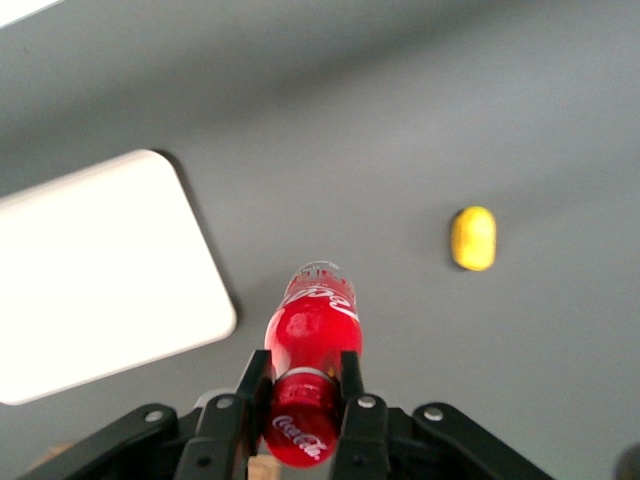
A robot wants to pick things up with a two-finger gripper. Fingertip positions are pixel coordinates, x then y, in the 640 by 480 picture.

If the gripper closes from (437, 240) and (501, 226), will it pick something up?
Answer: Yes

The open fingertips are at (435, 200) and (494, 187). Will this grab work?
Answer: No

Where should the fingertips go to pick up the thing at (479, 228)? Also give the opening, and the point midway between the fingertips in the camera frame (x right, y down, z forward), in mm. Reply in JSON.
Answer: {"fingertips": [[440, 241], [498, 230]], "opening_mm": 77, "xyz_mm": [188, -6, 499]}

